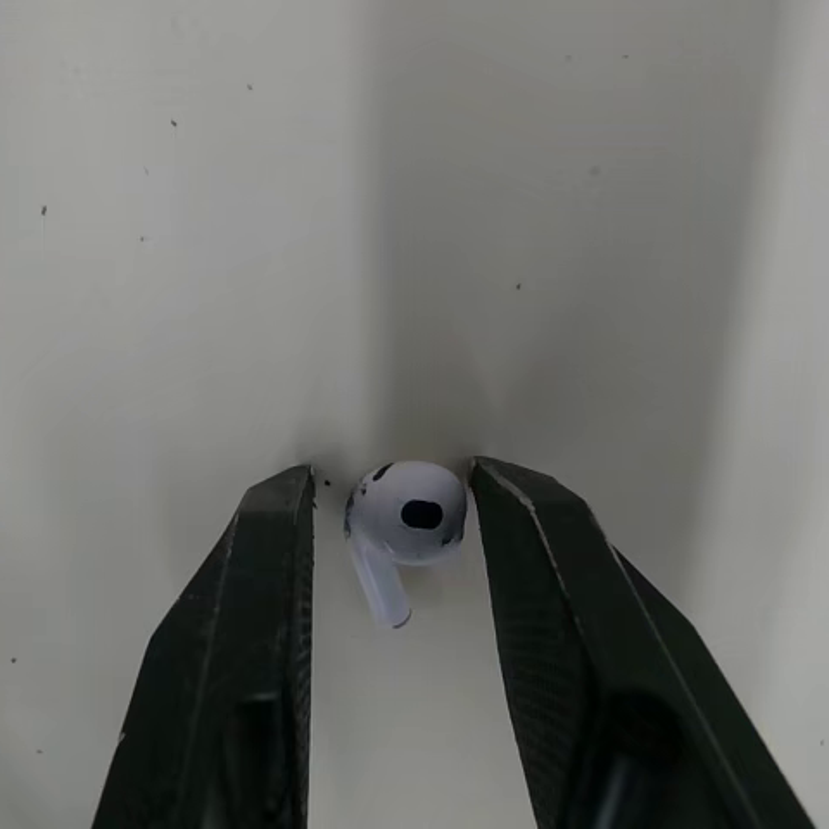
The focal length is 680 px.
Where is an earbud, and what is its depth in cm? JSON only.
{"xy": [408, 508], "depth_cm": 9.4}
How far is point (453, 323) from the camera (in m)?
0.093
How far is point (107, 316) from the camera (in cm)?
9.2
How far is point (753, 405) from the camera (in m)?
0.097
